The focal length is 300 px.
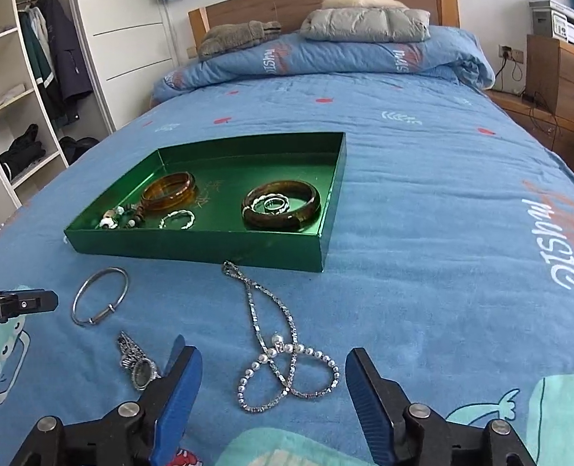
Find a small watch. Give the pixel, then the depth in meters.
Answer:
[137,359], 0.171 meters

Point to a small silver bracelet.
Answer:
(177, 219)

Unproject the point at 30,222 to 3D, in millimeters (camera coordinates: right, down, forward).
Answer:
(-540, -49, 452)

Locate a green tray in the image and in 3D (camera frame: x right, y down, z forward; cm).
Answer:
(190,247), at (-8.0, 1.1, 23.6)

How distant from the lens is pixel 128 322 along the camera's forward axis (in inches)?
7.95

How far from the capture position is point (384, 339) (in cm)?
16.6

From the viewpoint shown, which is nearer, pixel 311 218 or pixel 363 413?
pixel 363 413

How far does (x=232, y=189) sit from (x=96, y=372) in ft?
0.79

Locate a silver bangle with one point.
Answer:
(98, 295)

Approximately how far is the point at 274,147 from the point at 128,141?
53.6 centimetres

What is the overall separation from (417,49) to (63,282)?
4.308 ft

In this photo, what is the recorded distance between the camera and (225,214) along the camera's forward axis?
295 mm

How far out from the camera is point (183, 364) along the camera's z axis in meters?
0.09

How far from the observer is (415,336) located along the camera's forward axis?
0.537ft

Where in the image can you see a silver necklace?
(281,346)

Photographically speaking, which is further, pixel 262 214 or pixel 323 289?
pixel 262 214

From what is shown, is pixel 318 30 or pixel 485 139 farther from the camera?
pixel 318 30

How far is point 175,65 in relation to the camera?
1733mm

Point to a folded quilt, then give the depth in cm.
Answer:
[314,61], 107.9 cm

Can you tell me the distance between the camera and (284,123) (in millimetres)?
551

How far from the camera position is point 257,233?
20.9 centimetres

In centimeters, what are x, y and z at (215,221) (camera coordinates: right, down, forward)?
(-7.1, -1.3, 28.8)

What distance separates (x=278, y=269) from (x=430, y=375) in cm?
13.3
